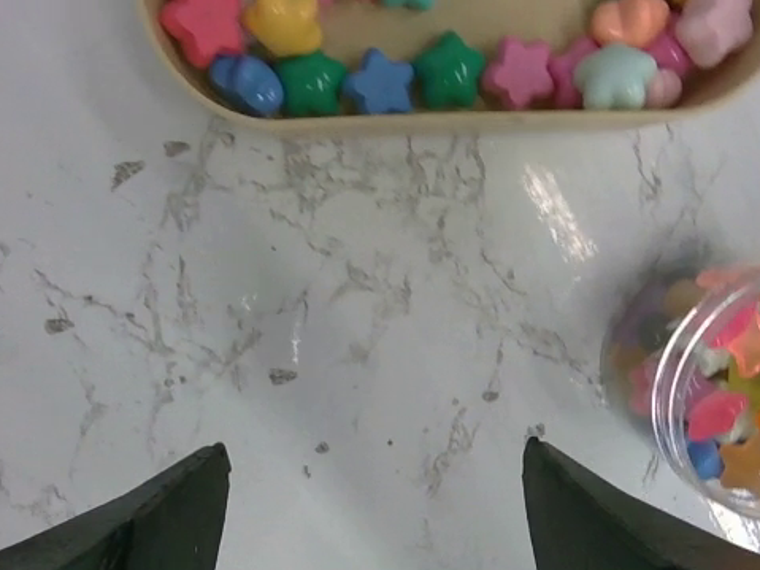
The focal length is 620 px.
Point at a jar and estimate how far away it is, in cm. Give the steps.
Location: (740, 369)
Edge pixels: (740, 267), (740, 512)
Span in pixels = 512 − 267 = 245 px
Real span ≈ 8.0 cm
Distance = focal length × real span ÷ span in pixels = 620 × 8.0 ÷ 245 = 20.2 cm
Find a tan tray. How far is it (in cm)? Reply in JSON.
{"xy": [356, 24], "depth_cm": 20.5}
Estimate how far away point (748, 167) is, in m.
0.231
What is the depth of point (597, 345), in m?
0.246
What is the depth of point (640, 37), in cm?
19.3
